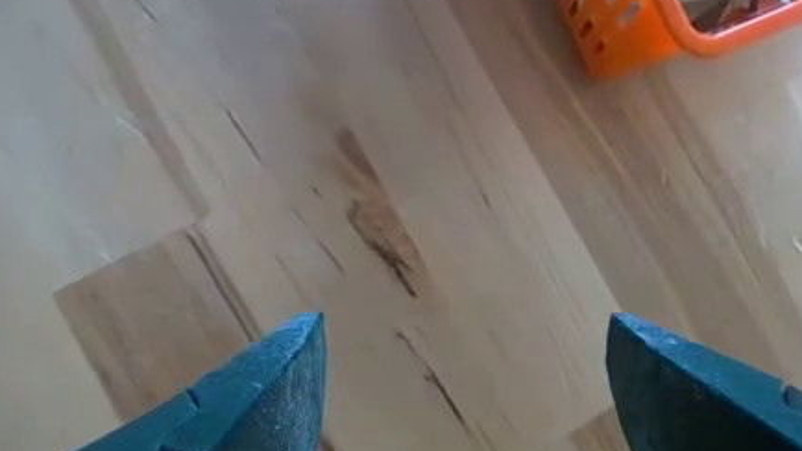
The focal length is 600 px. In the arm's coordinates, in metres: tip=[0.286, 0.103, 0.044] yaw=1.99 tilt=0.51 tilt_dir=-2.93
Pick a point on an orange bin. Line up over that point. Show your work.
Orange bin: pixel (619, 6)
Going straight down, the gripper lands at: (430, 329)
Gap right in the image ≈ 0.041 m
Gap up in the image ≈ 0.077 m
Image right, in the arm's axes = (cos(yaw), sin(yaw)) = (cos(1.99), sin(1.99)) = (-0.407, 0.913)
Image up, in the arm's axes = (-sin(yaw), cos(yaw)) = (-0.913, -0.407)
Move = gap right · image right + gap up · image up = 0.041 · (-0.407, 0.913) + 0.077 · (-0.913, -0.407) = (-0.087, 0.006) m
New position = tip + move = (0.286, 0.103) + (-0.087, 0.006) = (0.199, 0.109) m
Length of the move = √((-0.087)² + 0.006²) = 0.087 m
Lined up before the move (within 0.02 m)? 0.087 ≥ 0.02, so no
